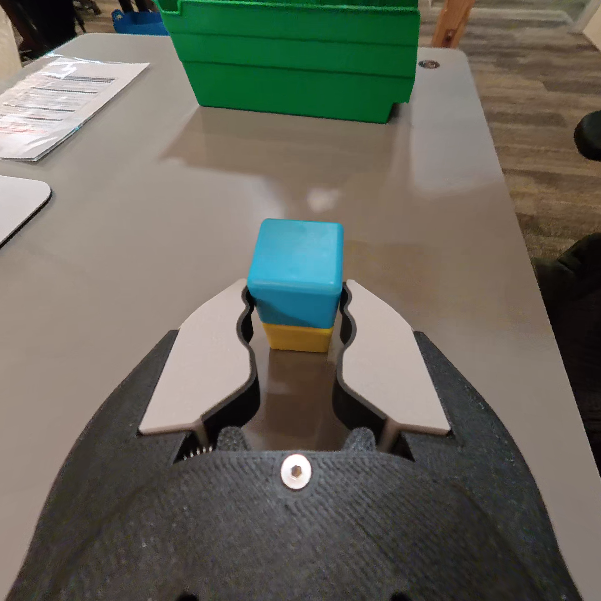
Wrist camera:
Q: Please give distance of point [294, 240] from point [38, 343]. (in millimetres) Use a full sentence.
A: The straight-line distance between point [294, 240] and point [38, 343] is 209 mm.
Q: depth of point [73, 235]
(in millimetres) Use a full sentence.
A: Point [73, 235] sits 239 mm from the camera.
Q: What's the length of the vector from point [73, 235] to point [577, 22], in millimetres? Use a full sentence.
A: distance from point [73, 235] to point [577, 22] is roughly 4432 mm
